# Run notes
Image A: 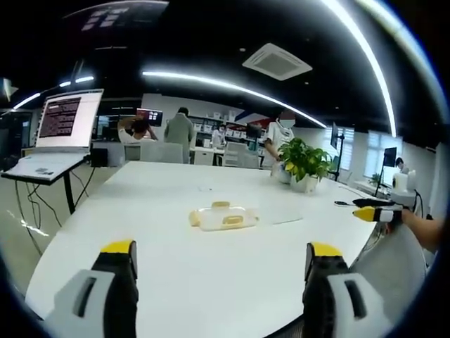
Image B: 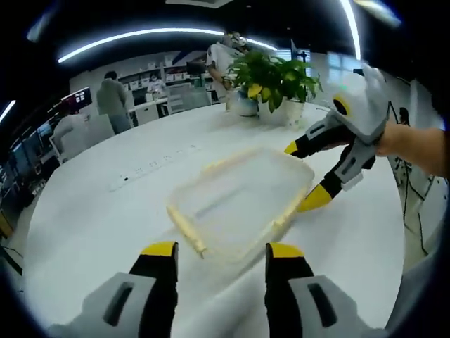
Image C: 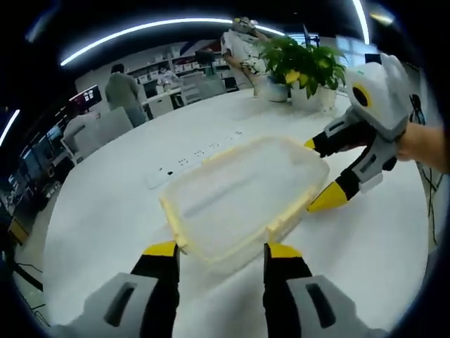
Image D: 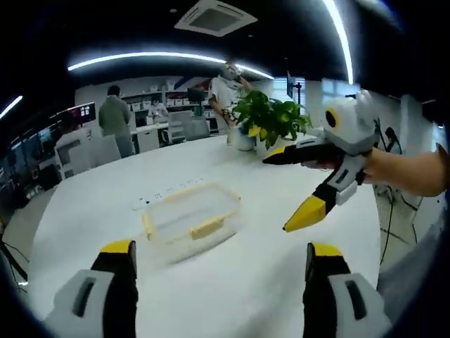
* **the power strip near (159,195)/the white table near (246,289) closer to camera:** the white table
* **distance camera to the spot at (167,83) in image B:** 15.3ft
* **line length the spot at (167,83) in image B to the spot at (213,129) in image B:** 18.7ft
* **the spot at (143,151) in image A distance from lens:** 4.4ft
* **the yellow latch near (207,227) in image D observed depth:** 0.7ft
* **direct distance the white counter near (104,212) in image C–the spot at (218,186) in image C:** 0.8ft
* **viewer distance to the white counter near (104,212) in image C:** 0.8ft
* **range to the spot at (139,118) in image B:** 7.5ft
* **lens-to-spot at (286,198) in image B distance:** 0.6ft
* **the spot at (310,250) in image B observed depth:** 0.5ft
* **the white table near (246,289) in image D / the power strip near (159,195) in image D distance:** 1.2ft
